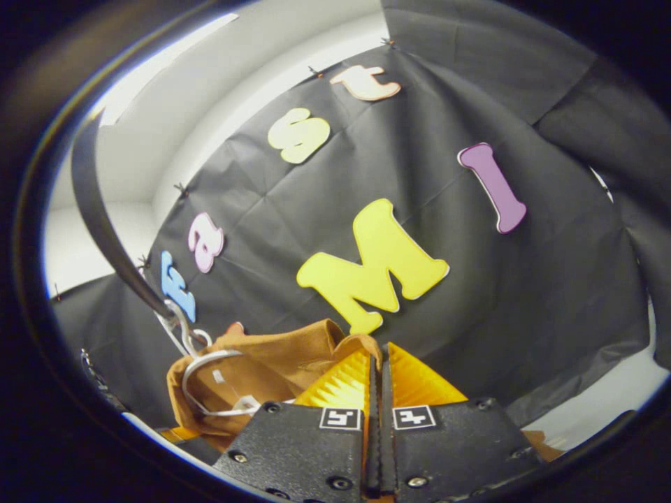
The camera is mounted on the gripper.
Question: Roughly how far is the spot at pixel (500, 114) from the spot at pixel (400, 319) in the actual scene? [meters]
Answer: 0.884 meters

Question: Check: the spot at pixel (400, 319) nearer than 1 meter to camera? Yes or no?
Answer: yes

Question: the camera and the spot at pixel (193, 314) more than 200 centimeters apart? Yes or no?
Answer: no

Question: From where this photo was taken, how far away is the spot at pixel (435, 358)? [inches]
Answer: 20.8 inches

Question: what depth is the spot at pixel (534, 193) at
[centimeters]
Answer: 47.2 centimeters

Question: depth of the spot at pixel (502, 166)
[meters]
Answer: 0.503 meters

